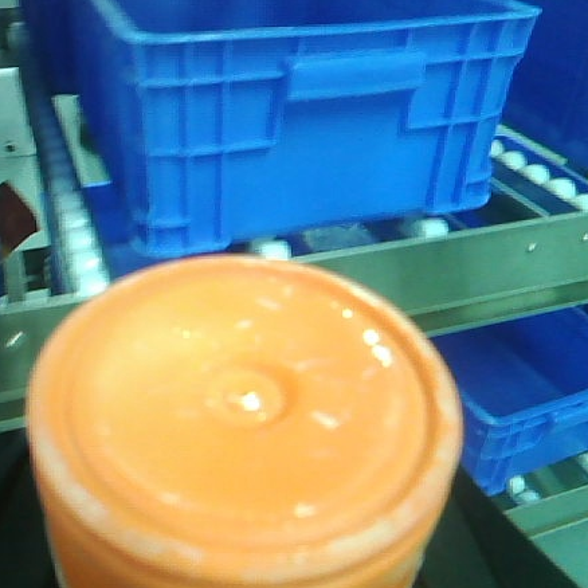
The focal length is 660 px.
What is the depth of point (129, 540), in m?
0.069
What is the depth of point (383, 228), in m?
0.625
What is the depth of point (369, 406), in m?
0.082
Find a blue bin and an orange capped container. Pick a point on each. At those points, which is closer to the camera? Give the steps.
Blue bin: pixel (301, 116), depth ≈ 50.6 cm
Orange capped container: pixel (246, 423), depth ≈ 8.0 cm
Depths: 8.0 < 50.6
Answer: orange capped container
